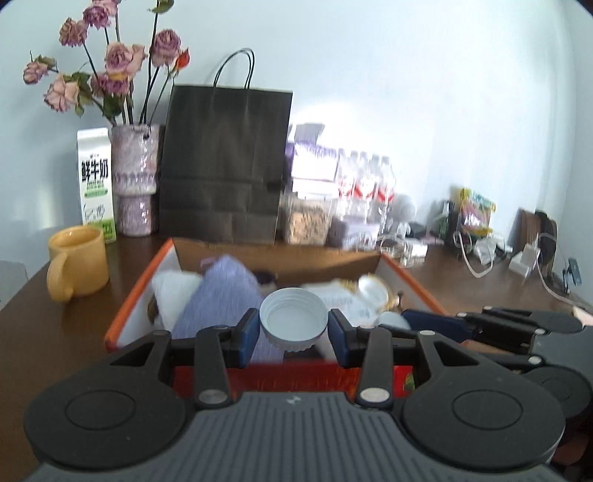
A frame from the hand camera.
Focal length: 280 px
Is the camera more than 70 millimetres away from the wide white cap at pixel [294, 320]? Answer yes or no. Yes.
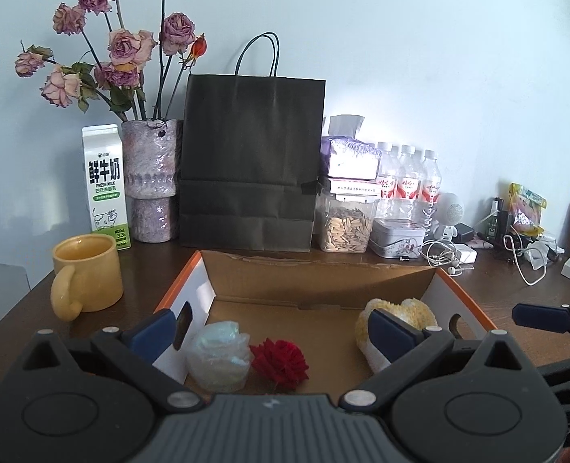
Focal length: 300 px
Is the camera more than 190 millimetres away from the yellow-and-white plush sheep at pixel [416, 311]? Answer yes or no. Yes.
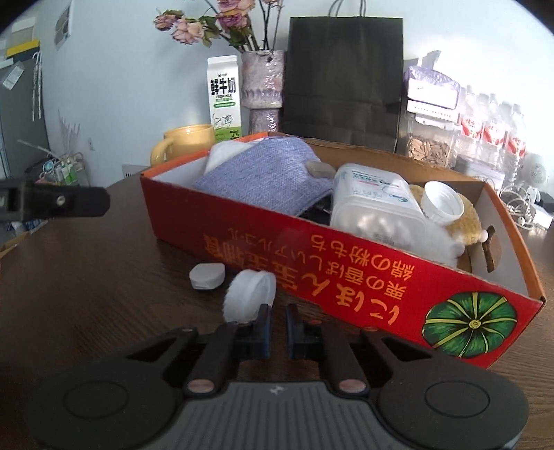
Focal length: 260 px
Is the camera more than 90 millimetres away from pixel [446, 188]? Answer yes or no. Yes.
